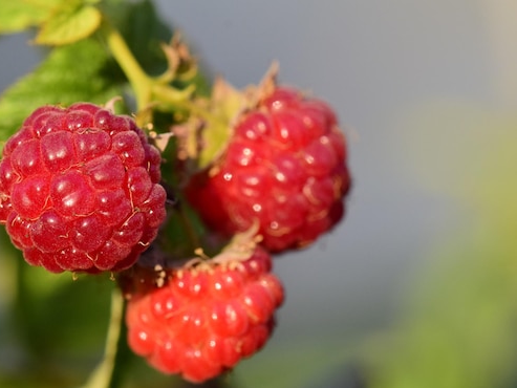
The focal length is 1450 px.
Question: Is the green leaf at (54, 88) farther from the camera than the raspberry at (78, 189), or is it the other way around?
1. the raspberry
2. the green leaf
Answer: 2. the green leaf

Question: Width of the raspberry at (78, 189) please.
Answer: 0.017m.

